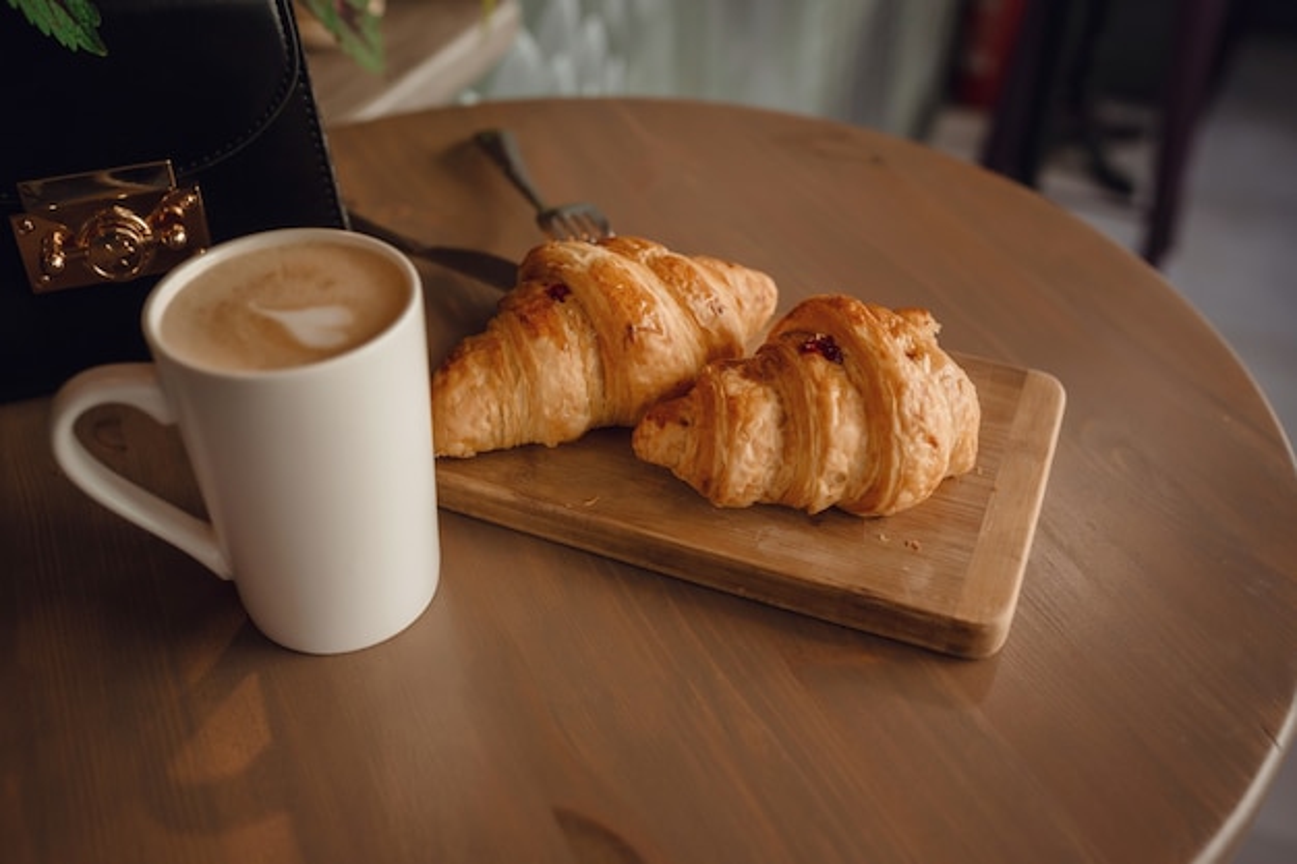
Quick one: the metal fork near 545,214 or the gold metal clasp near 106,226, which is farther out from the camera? The metal fork.
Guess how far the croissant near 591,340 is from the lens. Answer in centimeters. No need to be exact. ~60 cm.
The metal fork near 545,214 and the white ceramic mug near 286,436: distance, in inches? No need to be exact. ~10 in.
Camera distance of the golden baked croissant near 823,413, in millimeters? ~562 mm.
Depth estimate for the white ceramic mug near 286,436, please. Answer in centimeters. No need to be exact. ~49 cm.
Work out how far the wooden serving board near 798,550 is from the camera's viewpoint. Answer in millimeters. ~563 mm.
